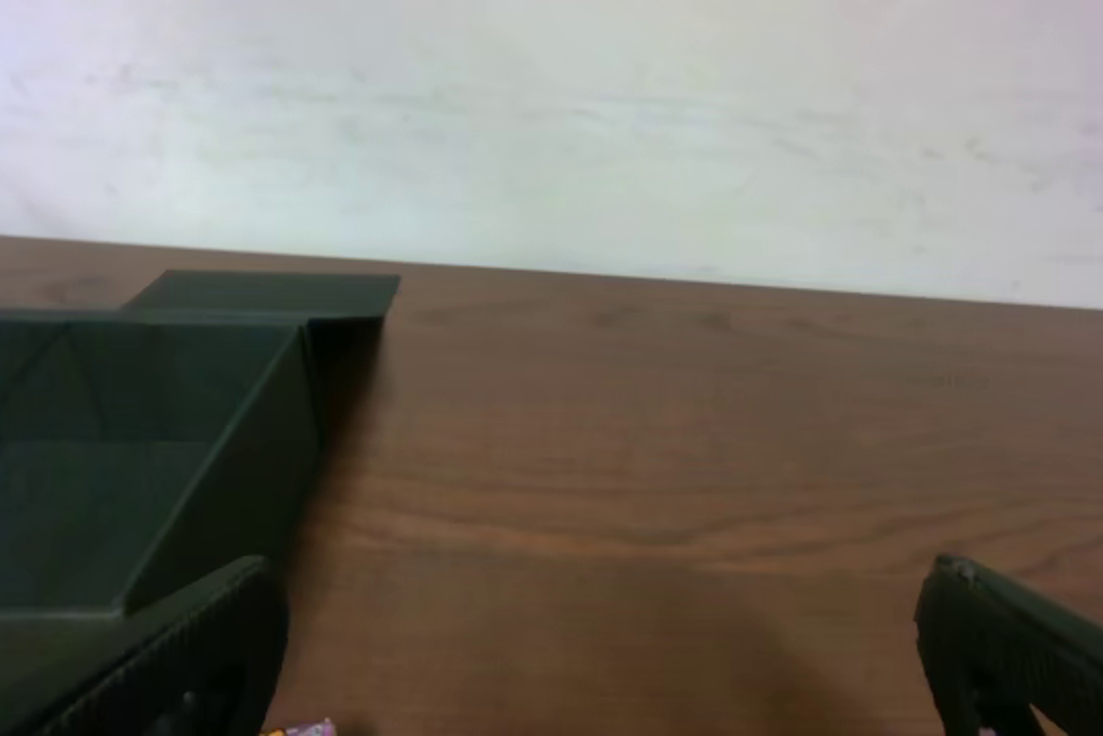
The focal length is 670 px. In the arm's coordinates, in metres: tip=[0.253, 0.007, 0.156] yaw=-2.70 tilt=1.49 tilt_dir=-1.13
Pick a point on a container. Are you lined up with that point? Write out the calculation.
Container: pixel (88, 491)
Where the gripper would land, going straight down: below the image
Gap right in the image: about -0.255 m
Gap up in the image: about 0.195 m
Image right, in the arm's axes = (cos(yaw), sin(yaw)) = (cos(-2.70), sin(-2.70)) = (-0.904, -0.427)
Image up, in the arm's axes = (-sin(yaw), cos(yaw)) = (0.427, -0.904)
Move = gap right * image right + gap up * image up = -0.255 * (-0.904, -0.427) + 0.195 * (0.427, -0.904) = (0.314, -0.067) m
Goal = tip + move = (0.253, 0.007) + (0.314, -0.067) = (0.567, -0.060) m
Distance to move = sqrt(0.314^2 + (-0.067)^2) = 0.321 m
Lined up (within 0.02 m)? 0.321 >= 0.02, so no
